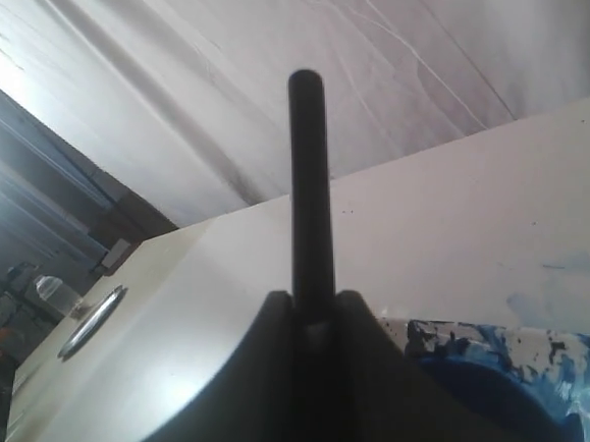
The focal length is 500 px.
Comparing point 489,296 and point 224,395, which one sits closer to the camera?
point 224,395

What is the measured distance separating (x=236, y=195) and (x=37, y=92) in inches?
39.52

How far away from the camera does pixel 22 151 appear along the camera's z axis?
11.040 ft

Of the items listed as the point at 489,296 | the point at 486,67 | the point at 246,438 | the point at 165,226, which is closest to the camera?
the point at 246,438

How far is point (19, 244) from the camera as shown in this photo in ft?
13.436

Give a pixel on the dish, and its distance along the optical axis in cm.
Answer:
(508,370), 26.6 cm

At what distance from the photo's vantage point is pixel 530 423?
9.27 inches

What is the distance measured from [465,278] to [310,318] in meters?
0.279

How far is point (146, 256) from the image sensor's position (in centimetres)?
183.6

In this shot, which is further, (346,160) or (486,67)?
(346,160)

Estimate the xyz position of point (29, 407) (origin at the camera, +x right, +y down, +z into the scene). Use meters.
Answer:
(-0.708, 0.497, 1.389)

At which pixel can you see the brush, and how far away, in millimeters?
[309, 176], 118 millimeters

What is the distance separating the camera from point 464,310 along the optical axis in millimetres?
337

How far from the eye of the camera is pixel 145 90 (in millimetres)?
1238

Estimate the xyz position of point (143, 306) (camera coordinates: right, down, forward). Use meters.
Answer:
(-0.355, 0.199, 1.200)

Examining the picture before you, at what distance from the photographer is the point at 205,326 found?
2.421ft

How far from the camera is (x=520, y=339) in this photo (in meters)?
0.261

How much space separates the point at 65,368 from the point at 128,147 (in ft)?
2.500

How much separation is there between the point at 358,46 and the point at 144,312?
2.547ft
